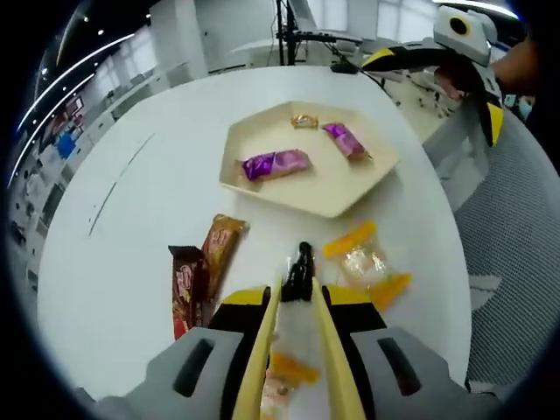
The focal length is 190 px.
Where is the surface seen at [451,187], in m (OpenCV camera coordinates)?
(0.255, -0.032, 0.217)

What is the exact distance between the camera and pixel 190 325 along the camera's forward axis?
0.357 ft

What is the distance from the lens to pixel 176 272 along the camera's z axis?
124 millimetres

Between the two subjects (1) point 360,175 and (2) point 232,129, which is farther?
(2) point 232,129

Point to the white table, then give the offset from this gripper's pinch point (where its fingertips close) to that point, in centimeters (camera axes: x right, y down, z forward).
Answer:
(149, 184), offset (-22.8, -8.8, 10.3)

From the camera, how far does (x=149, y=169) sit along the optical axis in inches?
9.83

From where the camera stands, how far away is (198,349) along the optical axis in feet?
0.150

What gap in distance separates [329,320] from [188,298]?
112 mm

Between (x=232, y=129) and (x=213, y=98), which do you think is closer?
(x=232, y=129)

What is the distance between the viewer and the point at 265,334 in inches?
2.39

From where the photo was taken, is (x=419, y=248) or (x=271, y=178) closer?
(x=419, y=248)

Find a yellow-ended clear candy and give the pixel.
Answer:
(366, 263)

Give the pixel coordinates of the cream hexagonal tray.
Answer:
(345, 201)

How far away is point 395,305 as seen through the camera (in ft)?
0.412

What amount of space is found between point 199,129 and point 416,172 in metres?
0.380

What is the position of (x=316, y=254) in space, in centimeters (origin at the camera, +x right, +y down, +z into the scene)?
(2.0, 4.1, 15.9)

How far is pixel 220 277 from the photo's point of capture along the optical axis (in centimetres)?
14.7

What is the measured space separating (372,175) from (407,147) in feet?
0.371

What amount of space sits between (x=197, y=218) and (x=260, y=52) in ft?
7.049

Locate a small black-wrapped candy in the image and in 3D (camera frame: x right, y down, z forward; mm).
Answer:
(300, 265), at (6, 48, 148)

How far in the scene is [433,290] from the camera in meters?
0.126
